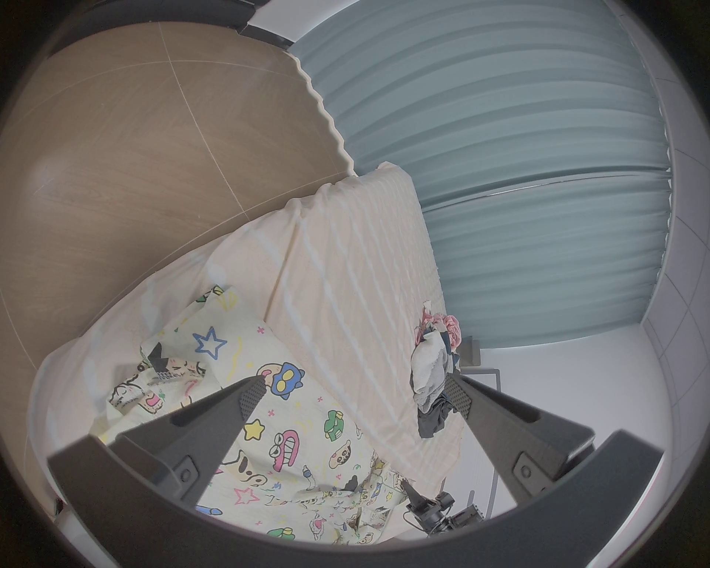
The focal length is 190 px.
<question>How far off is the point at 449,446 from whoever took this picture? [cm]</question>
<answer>97.7 centimeters.</answer>
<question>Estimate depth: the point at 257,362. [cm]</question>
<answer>16.9 centimeters.</answer>
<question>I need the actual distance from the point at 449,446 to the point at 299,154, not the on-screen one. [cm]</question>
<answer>204.3 centimeters.</answer>
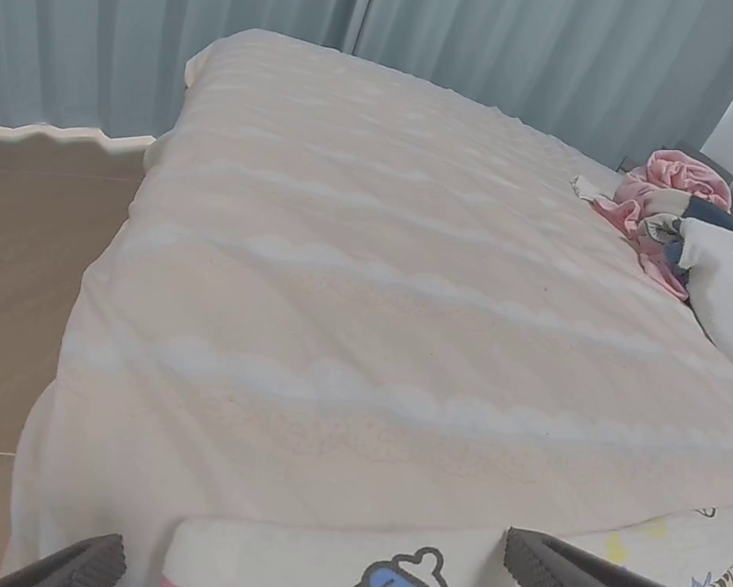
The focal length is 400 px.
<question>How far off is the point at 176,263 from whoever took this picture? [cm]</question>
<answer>16.5 centimeters.</answer>
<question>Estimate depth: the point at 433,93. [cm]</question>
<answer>81.8 centimeters.</answer>
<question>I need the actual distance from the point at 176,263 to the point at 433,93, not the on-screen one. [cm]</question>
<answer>80.1 centimeters.</answer>
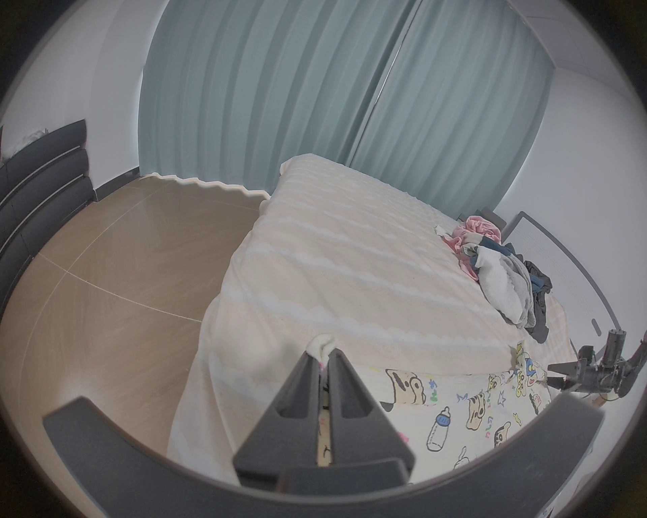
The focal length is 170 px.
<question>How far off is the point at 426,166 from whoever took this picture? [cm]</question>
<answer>113.9 centimeters.</answer>
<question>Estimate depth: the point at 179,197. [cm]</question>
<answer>92.1 centimeters.</answer>
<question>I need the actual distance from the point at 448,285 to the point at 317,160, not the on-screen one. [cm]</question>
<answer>75.7 centimeters.</answer>
